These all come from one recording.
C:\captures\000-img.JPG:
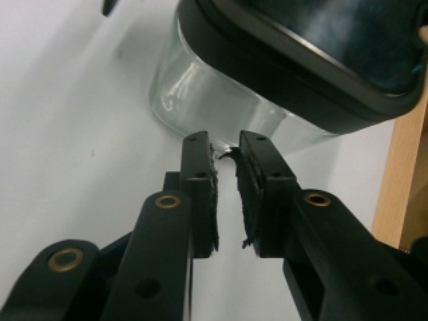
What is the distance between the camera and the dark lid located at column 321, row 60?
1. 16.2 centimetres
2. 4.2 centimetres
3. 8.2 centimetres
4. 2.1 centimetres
3

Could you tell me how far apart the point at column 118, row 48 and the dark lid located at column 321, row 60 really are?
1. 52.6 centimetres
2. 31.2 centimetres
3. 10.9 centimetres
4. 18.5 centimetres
3

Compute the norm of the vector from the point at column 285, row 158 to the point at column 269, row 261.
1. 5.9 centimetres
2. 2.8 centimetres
1

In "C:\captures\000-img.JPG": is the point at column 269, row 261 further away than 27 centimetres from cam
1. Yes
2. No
2

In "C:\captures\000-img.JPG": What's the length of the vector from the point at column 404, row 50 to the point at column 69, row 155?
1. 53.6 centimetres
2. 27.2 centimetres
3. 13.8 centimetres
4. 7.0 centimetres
3

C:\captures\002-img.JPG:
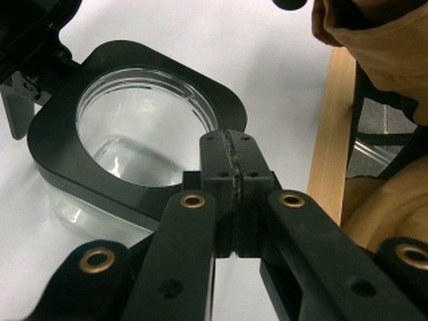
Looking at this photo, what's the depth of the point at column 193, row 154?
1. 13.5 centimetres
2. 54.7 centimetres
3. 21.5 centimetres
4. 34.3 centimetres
3

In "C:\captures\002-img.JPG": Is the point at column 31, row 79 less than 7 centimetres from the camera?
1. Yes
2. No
2

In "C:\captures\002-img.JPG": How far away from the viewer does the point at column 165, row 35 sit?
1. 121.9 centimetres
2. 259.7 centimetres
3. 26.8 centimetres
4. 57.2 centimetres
3

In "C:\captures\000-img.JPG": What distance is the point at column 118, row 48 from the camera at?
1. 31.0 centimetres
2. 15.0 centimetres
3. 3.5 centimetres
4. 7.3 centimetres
2

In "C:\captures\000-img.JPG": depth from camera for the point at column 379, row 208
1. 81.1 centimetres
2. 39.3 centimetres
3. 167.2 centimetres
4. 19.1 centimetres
4

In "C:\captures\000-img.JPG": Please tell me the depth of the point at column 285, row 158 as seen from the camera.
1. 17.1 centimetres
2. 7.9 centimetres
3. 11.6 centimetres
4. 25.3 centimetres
1

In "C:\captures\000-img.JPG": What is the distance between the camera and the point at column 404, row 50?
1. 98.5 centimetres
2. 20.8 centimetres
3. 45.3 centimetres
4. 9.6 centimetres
4

